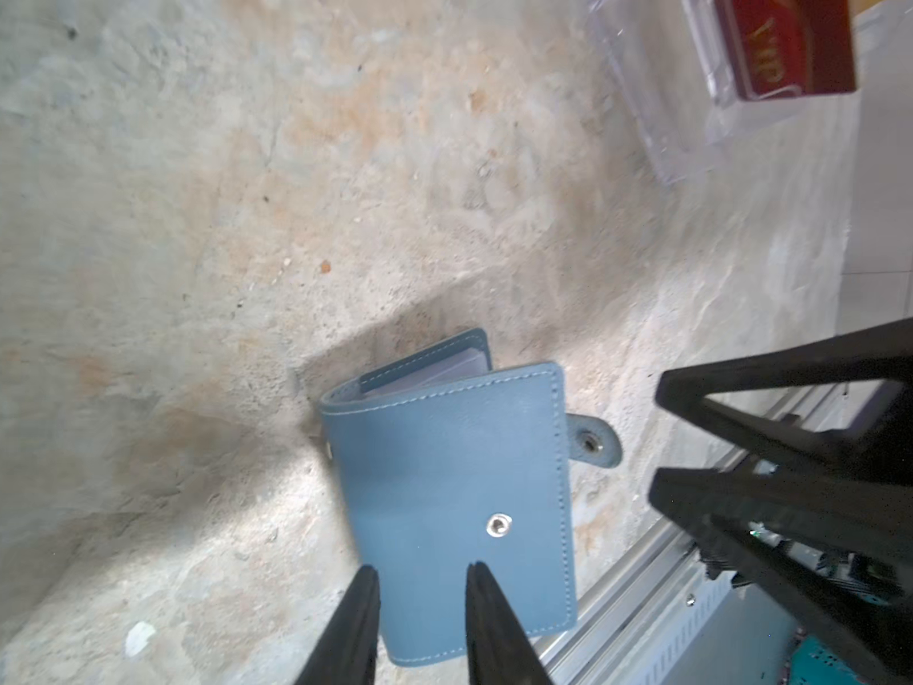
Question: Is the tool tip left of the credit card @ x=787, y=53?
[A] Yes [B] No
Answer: A

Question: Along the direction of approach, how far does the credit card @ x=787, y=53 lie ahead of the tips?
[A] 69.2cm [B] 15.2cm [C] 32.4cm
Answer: B

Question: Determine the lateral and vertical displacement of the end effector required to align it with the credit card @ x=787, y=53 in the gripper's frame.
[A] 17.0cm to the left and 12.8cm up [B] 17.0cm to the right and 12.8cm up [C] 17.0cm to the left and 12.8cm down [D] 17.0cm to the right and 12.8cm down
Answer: B

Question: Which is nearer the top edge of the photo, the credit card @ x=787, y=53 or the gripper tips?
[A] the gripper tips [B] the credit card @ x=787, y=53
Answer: B

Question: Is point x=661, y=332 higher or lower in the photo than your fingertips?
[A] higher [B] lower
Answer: A

